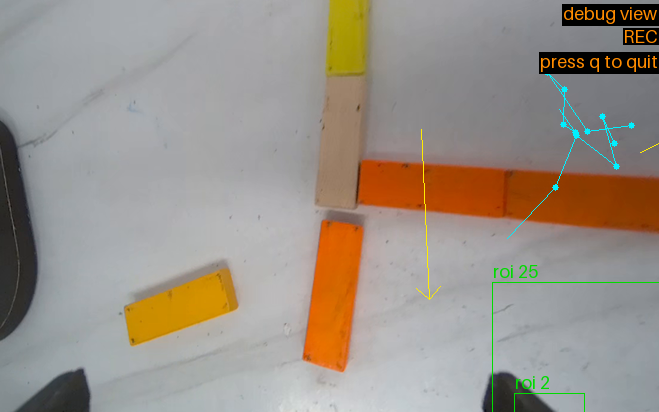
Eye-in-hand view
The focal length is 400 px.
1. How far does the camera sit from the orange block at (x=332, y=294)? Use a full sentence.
From the viewpoint of this photo, the orange block at (x=332, y=294) is 0.278 metres away.
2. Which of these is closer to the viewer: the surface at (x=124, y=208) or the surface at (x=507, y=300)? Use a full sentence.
In the comparison between the surface at (x=124, y=208) and the surface at (x=507, y=300), the closer to the camera is the surface at (x=507, y=300).
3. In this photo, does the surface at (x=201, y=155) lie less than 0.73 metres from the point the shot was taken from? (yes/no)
Yes.
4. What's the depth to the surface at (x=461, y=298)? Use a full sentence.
In camera coordinates, the surface at (x=461, y=298) has a depth of 0.274 metres.
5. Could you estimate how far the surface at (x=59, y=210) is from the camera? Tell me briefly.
The depth of the surface at (x=59, y=210) is 0.350 metres.
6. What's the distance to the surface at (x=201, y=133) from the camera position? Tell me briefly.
The surface at (x=201, y=133) is at a depth of 0.323 metres.
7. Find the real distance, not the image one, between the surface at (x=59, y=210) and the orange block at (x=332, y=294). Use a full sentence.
distance from the surface at (x=59, y=210) to the orange block at (x=332, y=294) is roughly 0.267 metres
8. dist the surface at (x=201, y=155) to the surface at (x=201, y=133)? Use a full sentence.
The direct distance between the surface at (x=201, y=155) and the surface at (x=201, y=133) works out to 0.018 metres.
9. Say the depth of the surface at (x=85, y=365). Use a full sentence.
From the viewpoint of this photo, the surface at (x=85, y=365) is 0.333 metres away.
